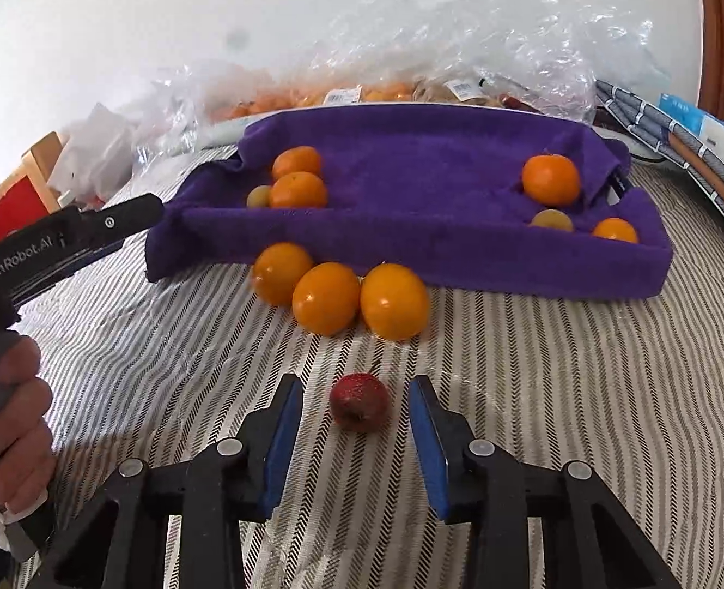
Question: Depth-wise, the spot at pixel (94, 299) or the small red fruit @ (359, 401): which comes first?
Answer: the small red fruit @ (359, 401)

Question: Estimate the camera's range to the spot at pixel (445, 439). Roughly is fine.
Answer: 8 centimeters

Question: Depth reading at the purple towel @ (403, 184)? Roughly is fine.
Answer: 25 centimeters

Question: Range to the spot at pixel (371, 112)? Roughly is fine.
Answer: 31 centimeters

